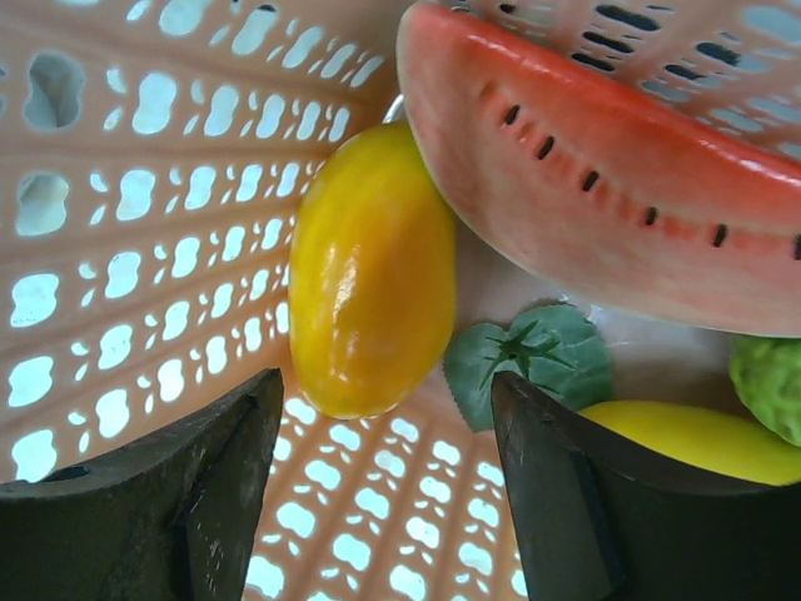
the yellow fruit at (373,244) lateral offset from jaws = left 0.5 centimetres
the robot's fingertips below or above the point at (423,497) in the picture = above
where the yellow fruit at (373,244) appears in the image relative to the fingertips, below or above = above
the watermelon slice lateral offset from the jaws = right 6.4 centimetres
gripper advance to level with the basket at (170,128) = 2.7 centimetres
